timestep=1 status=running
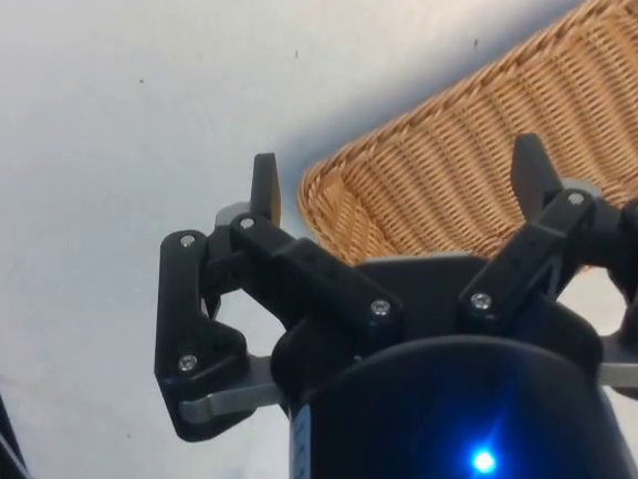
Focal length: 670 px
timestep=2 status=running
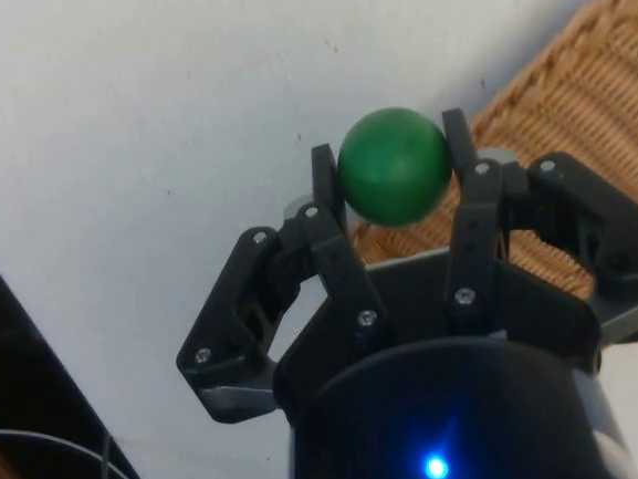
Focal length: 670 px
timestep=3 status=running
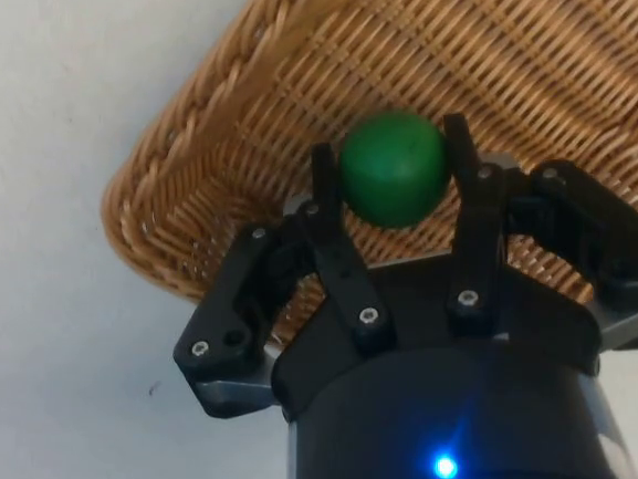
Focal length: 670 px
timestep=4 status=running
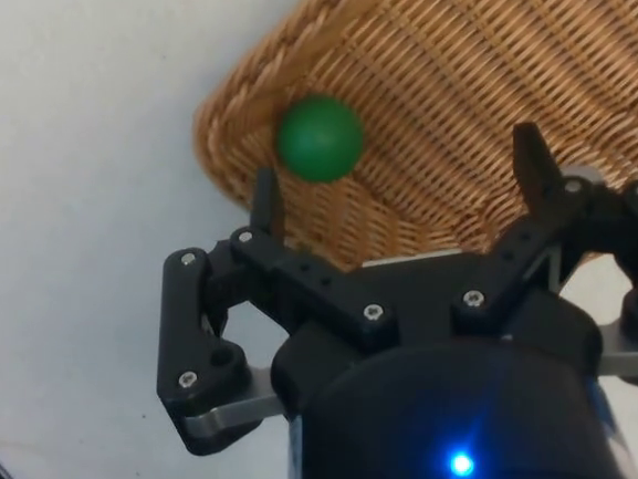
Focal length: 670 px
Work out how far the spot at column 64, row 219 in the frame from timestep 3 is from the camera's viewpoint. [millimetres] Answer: 336 mm
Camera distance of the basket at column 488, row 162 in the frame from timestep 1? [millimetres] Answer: 528 mm
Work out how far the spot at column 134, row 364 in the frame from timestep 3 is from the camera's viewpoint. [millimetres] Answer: 410 mm
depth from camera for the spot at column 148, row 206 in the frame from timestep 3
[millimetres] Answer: 263 mm
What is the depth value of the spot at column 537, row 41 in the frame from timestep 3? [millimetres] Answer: 274 mm
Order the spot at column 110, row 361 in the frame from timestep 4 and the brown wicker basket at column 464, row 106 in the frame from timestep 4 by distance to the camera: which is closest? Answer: the brown wicker basket at column 464, row 106 in the frame from timestep 4
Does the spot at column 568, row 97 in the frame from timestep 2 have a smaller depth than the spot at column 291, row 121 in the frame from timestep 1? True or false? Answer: true
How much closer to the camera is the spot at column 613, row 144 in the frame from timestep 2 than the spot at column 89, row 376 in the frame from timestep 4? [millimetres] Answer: 90 mm
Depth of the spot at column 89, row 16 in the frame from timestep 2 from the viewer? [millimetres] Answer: 440 mm
